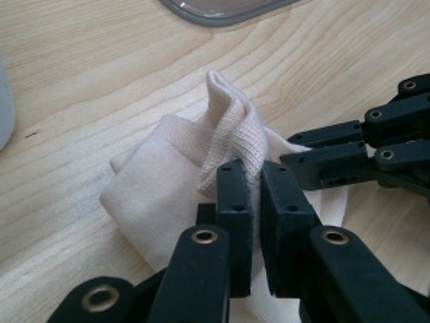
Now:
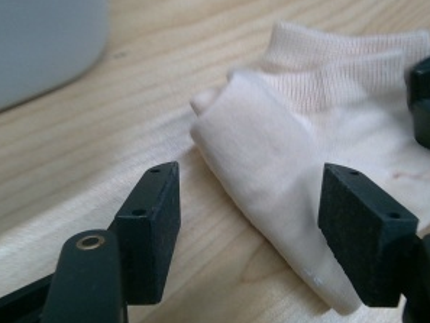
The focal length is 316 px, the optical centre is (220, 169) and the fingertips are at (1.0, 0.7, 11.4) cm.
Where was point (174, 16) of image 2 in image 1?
[87, 89]
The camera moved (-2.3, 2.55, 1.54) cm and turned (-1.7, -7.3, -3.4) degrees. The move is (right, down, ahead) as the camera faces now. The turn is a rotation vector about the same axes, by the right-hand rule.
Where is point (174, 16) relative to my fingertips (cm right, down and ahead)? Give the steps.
In image 1: (87, 89)
Lens distortion: small
Corrected for the turn = (87, 89) rotated by (1.7, 7.3, 3.4) degrees = (136, 76)
Parallax in y = 76 − 16 = 60 px
Pixels from centre = 76 − 169 = -93 px
Depth = (focal length × move down − pixels from centre × move ahead) / parallax = (316 × 2.55 − (-93) × 1.54) / 60 = (805.8 − (-143.22)) / 60 = 949.02 / 60 = 15.8 cm
Right of the camera = (x − centre x) × depth / focal length = (174 − 220) × 15.8 / 316 = -2.3 cm
Down from the camera = (y − centre y) × depth / focal length = (16 − 169) × 15.8 / 316 = -7.7 cm
From the fingertips = (right, down, depth) − fingertips = (-2.3, -7.7, 15.8) − (1.0, 0.7, 11.4) = (-3.3, -8.4, 4.4) cm
Between the fingers? no
